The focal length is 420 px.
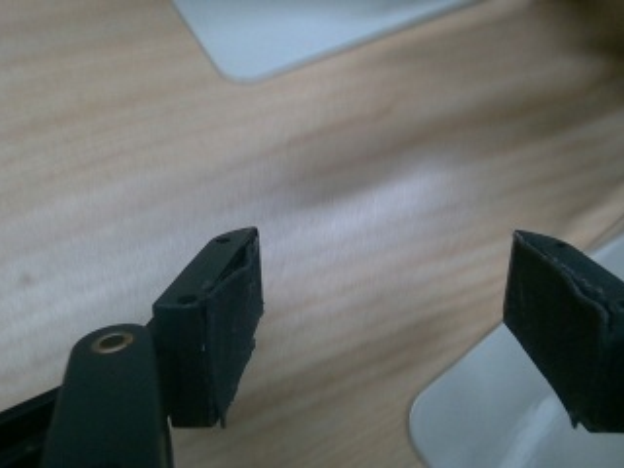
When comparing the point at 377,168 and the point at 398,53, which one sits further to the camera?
the point at 398,53

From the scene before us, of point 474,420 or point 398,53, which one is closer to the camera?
point 474,420

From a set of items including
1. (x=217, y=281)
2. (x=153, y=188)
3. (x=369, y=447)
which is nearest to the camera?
(x=217, y=281)

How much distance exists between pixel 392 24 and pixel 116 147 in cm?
11.4

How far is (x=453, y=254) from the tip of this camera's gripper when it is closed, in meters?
0.032

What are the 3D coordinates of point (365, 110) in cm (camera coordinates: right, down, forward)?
(1.9, -4.4, 14.9)

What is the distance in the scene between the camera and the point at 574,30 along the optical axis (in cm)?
18.0

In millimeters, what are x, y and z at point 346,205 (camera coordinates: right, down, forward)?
(11, -9, 133)

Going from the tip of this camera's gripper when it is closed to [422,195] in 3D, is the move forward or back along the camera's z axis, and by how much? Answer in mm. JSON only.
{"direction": "forward", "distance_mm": 25}

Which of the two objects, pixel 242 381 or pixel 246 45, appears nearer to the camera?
pixel 242 381

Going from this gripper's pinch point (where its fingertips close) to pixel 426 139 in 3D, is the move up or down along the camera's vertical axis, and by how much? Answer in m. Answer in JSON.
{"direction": "up", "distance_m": 0.041}

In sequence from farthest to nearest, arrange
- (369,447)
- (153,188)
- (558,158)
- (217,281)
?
(558,158)
(153,188)
(369,447)
(217,281)

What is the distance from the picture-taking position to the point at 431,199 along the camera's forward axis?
0.451 ft

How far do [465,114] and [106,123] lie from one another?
0.401ft

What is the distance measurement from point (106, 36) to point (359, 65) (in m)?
0.088

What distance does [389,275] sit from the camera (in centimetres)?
12.5

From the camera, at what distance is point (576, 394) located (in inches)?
2.75

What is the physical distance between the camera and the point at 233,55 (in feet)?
0.497

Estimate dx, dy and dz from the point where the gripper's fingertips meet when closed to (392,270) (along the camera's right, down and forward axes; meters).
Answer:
(0.006, 0.003, 0.014)

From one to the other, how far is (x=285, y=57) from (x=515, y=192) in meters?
0.095

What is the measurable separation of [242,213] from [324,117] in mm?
45

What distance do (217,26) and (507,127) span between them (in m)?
0.113

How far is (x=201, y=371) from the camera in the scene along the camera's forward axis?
70 mm

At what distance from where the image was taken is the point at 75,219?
0.122 m

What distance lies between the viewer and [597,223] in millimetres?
141

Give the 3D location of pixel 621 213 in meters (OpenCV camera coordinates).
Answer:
(0.111, -0.007, 0.144)

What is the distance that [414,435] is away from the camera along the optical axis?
10.9cm
